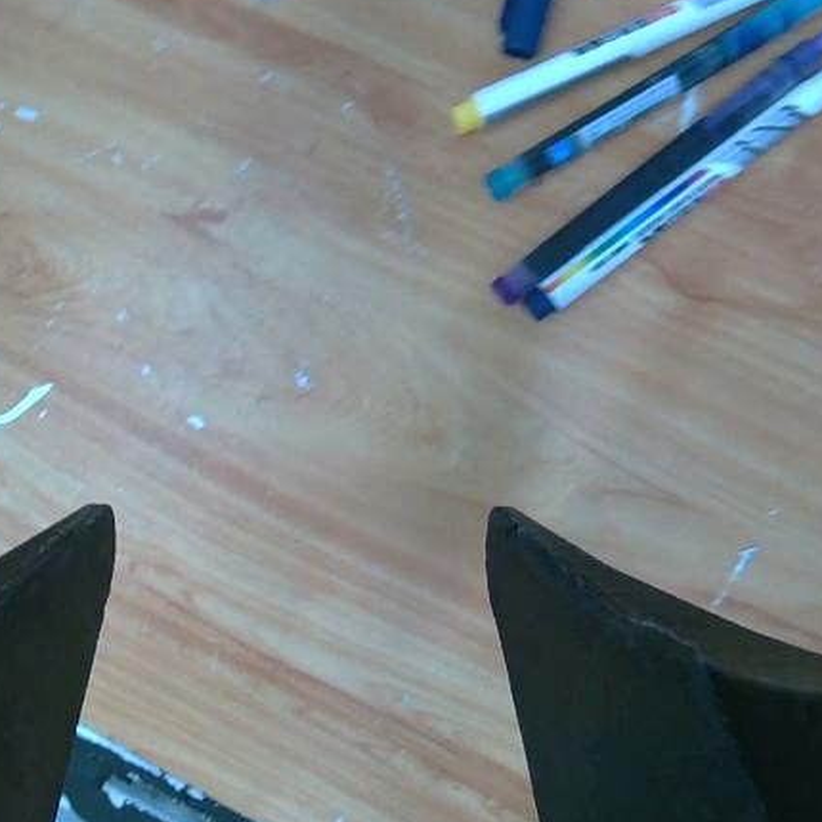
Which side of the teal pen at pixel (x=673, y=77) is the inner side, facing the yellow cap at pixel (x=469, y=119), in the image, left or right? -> left
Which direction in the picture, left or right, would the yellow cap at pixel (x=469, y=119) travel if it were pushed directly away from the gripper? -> right
